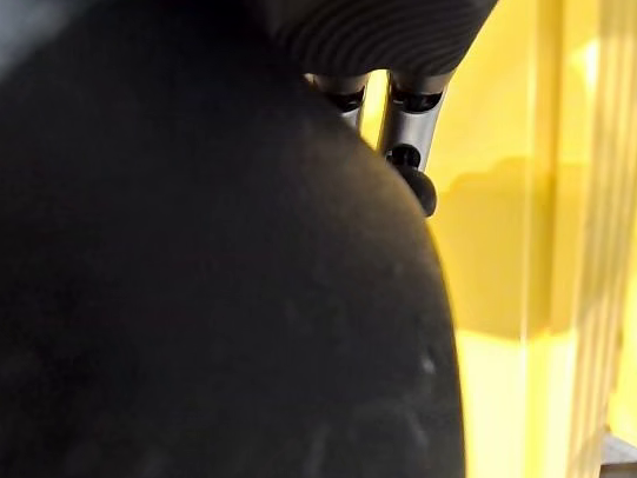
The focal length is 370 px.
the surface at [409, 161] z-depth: 114 mm.
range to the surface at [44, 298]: 36 mm.
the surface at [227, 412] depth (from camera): 39 mm.
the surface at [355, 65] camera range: 82 mm.
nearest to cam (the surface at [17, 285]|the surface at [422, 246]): The surface at [17, 285].
